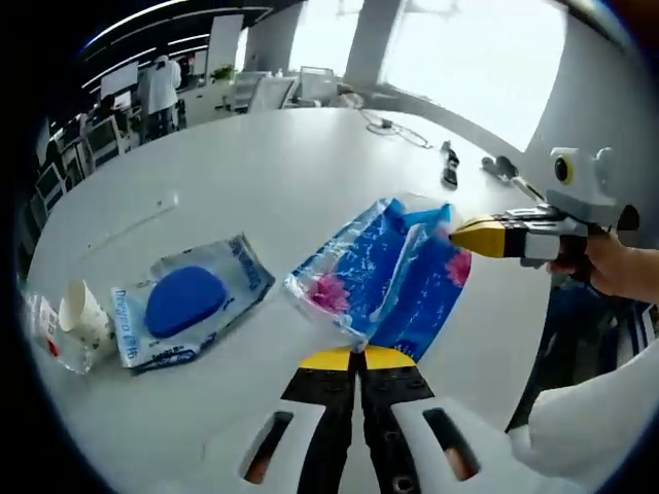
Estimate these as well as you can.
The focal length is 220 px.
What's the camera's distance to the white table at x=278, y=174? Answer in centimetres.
40.4 cm.
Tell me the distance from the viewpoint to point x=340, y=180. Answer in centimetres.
42.3 cm.
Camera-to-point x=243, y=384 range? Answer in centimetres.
16.0 cm.
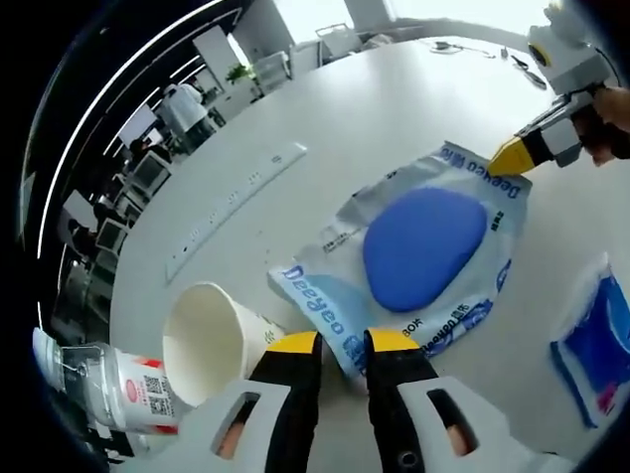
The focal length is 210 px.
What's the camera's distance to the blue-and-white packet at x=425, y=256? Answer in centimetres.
12.6 cm.
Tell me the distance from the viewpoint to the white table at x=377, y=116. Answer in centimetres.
27.0 cm.
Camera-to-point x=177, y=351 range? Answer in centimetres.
9.2 cm.
